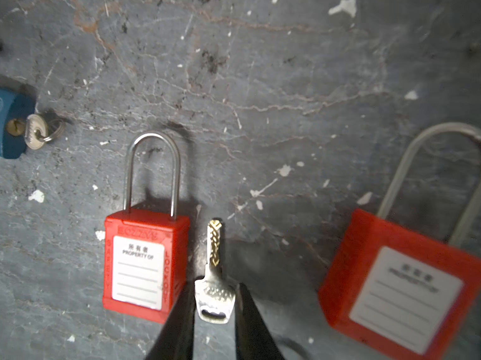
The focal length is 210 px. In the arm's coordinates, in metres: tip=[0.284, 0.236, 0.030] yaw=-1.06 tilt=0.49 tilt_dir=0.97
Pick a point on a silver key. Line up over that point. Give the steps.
Silver key: at (215, 277)
Going straight down, the gripper lands at: (218, 274)
Error right in the image ≈ -0.001 m
Error up in the image ≈ -0.002 m
Image right, in the arm's axes = (cos(yaw), sin(yaw)) = (cos(-1.06), sin(-1.06)) = (0.489, -0.872)
Image up, in the arm's axes = (-sin(yaw), cos(yaw)) = (0.872, 0.489)
Move = error right × image right + error up × image up = -0.001 × (0.489, -0.872) + (-0.002) × (0.872, 0.489) = (-0.002, 0.000) m
Goal = tip + move = (0.284, 0.236) + (-0.002, 0.000) = (0.282, 0.236) m
Distance to move = √((-0.002)² + 0.000²) = 0.002 m
Already lined up (within 0.02 m)? 0.002 < 0.02, so yes
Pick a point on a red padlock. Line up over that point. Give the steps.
Red padlock: at (146, 263)
Going straight down, the gripper lands at: (218, 274)
Error right in the image ≈ -0.033 m
Error up in the image ≈ 0.007 m
Image right, in the arm's axes = (cos(yaw), sin(yaw)) = (cos(-1.06), sin(-1.06)) = (0.489, -0.872)
Image up, in the arm's axes = (-sin(yaw), cos(yaw)) = (0.872, 0.489)
Move = error right × image right + error up × image up = -0.033 × (0.489, -0.872) + 0.007 × (0.872, 0.489) = (-0.010, 0.032) m
Goal = tip + move = (0.284, 0.236) + (-0.010, 0.032) = (0.274, 0.268) m
Distance to move = √((-0.010)² + 0.032²) = 0.034 m
Already lined up (within 0.02 m)? 0.034 ≥ 0.02, so no
